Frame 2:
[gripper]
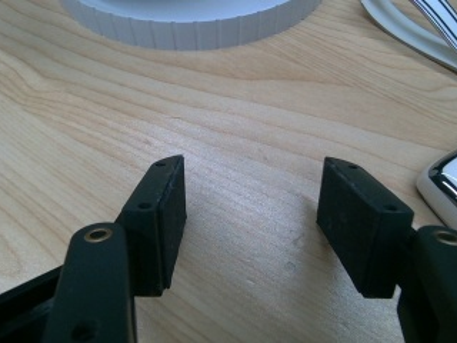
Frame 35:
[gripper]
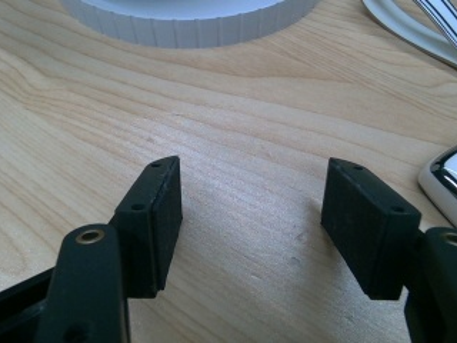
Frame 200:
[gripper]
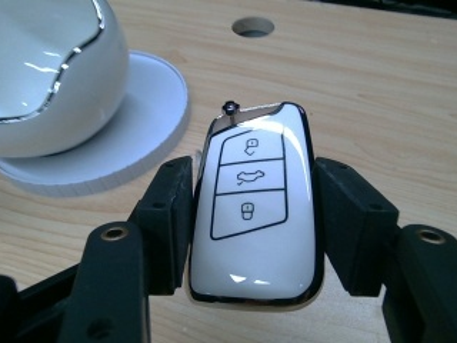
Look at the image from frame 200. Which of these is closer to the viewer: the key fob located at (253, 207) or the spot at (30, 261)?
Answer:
The key fob located at (253, 207).
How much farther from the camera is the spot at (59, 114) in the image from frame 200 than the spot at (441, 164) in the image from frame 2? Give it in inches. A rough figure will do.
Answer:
3 inches.
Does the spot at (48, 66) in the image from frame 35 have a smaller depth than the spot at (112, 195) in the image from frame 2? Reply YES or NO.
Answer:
NO.
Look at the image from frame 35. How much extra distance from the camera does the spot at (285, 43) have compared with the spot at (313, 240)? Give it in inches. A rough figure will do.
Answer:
2 inches.
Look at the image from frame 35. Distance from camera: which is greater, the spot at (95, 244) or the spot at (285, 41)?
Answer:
The spot at (285, 41).
